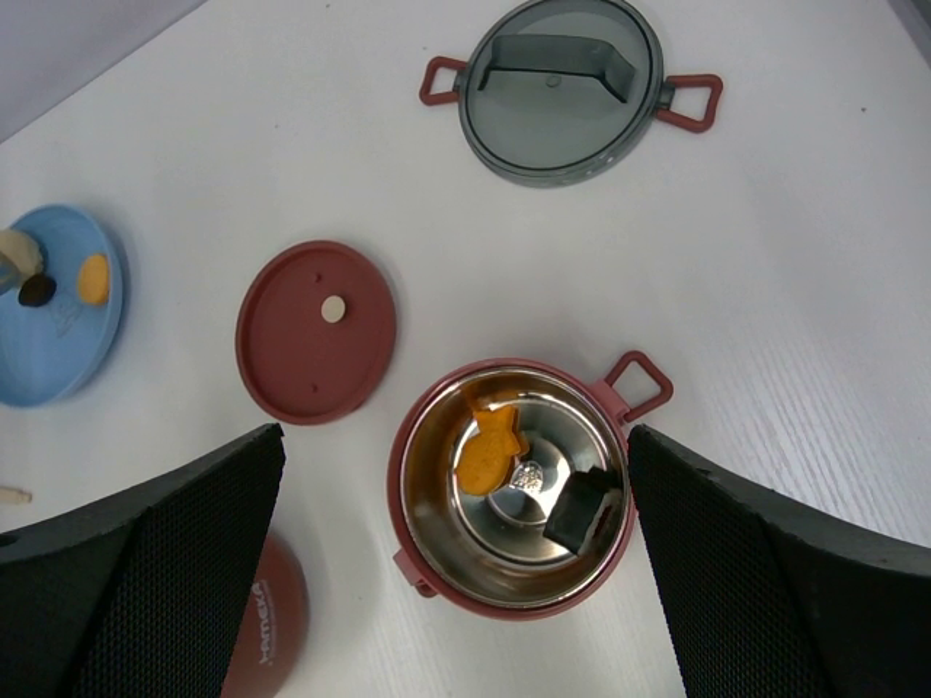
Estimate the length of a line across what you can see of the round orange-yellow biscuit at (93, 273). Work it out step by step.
True size ≈ 4.7 cm
Edges: (93, 255), (93, 304)
Size in the image = 304 - 255 = 49 px
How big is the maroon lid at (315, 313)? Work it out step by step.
True size ≈ 14.3 cm
Edges: (315, 242), (315, 423)
Size in the image = 423 - 242 = 181 px
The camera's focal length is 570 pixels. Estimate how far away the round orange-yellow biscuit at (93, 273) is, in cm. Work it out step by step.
Distance from the camera = focal length · true size / size in the image = 570 · 4.7 / 49 = 54.7 cm
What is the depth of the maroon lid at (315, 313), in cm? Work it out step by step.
Distance from the camera = focal length · true size / size in the image = 570 · 14.3 / 181 = 45.0 cm
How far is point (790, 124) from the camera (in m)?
0.353
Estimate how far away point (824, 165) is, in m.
0.343
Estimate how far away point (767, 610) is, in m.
0.082
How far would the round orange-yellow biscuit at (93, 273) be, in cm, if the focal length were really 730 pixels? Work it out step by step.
Distance from the camera = focal length · true size / size in the image = 730 · 4.7 / 49 = 70.0 cm
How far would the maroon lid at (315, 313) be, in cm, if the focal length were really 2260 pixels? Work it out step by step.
Distance from the camera = focal length · true size / size in the image = 2260 · 14.3 / 181 = 178.6 cm
